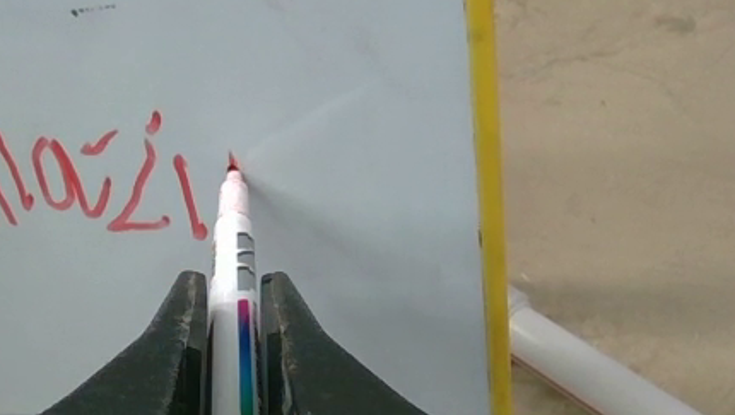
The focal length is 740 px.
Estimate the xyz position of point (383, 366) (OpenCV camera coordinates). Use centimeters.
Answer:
(0.4, 5.0, 24.0)

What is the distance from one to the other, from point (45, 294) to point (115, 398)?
0.194 meters

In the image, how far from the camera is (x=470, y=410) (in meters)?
0.241

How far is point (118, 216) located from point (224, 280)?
95 mm

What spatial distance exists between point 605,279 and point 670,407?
81mm

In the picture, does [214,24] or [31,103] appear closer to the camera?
[214,24]

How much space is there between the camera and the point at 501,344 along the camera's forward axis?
0.739 feet

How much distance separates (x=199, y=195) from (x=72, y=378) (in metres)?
0.109

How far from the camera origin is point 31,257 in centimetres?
24.9

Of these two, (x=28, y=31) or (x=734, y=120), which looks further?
(x=734, y=120)

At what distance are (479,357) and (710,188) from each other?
239 mm

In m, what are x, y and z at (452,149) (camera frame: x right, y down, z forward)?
(0.021, -0.015, 0.196)

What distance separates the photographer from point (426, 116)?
0.194 metres

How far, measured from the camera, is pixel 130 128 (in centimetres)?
21.4

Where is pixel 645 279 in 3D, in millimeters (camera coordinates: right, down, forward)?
(133, 35, 389)

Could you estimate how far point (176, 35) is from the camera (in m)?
0.196

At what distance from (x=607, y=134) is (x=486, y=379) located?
25.5 centimetres

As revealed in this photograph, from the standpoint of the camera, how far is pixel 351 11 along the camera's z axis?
0.183m

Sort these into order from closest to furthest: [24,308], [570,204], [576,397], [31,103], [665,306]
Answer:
[31,103]
[24,308]
[576,397]
[665,306]
[570,204]

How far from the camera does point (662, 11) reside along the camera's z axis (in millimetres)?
500

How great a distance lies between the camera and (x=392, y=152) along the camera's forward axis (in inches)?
7.89

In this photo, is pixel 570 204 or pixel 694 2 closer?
pixel 570 204

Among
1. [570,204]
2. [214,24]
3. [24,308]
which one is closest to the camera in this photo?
[214,24]
